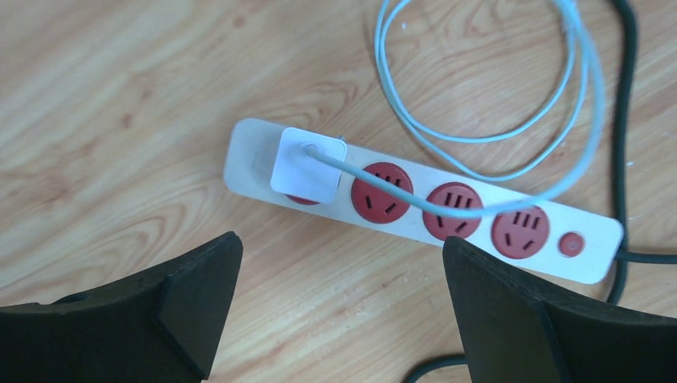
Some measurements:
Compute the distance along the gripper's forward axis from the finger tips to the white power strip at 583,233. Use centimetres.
4.1 cm along the approach axis.

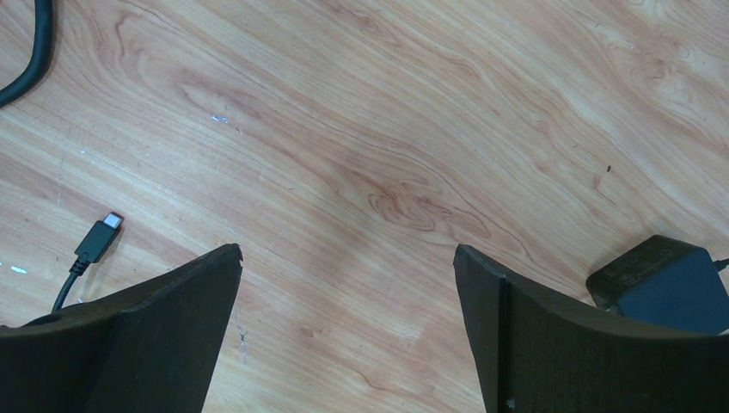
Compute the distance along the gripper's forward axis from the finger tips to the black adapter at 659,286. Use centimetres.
2.4 cm along the approach axis.

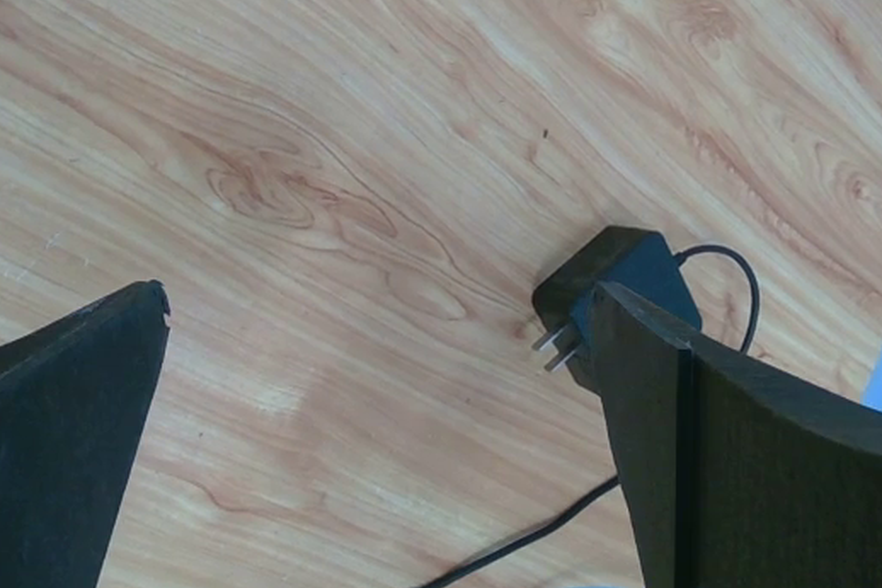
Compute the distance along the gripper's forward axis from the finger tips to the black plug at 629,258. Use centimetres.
11.3 cm along the approach axis.

